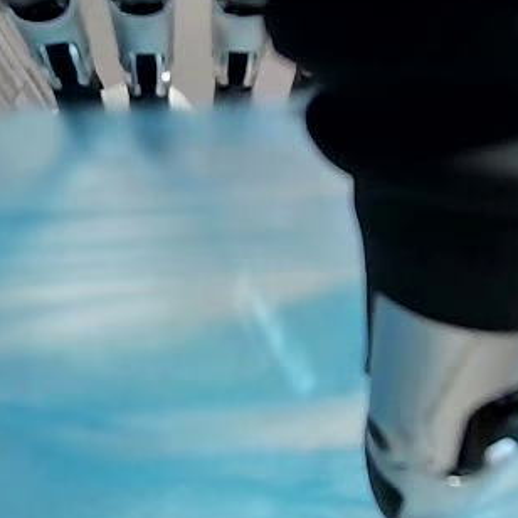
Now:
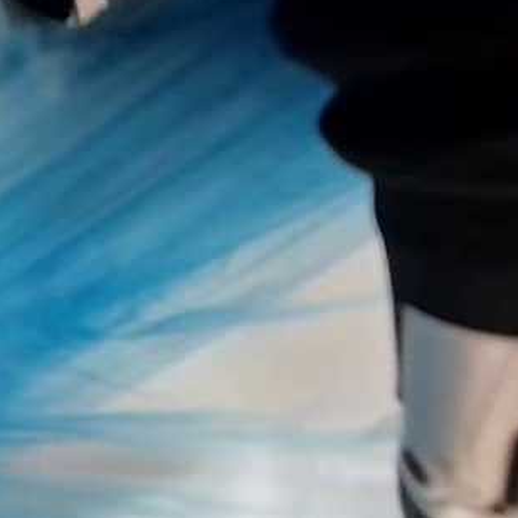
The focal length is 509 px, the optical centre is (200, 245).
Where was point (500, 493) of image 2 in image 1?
on the gripper
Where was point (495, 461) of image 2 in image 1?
on the gripper
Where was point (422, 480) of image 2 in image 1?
on the gripper
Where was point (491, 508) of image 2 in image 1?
on the gripper
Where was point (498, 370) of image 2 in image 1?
on the gripper
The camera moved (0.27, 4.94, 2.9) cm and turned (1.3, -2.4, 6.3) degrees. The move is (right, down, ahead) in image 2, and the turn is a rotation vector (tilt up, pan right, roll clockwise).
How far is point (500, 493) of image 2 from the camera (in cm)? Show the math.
In image 1: it moves with the camera, so can't triangulate
Depth ≈ 7.3 cm
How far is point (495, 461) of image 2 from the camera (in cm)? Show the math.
In image 1: it moves with the camera, so can't triangulate
Depth ≈ 6.9 cm
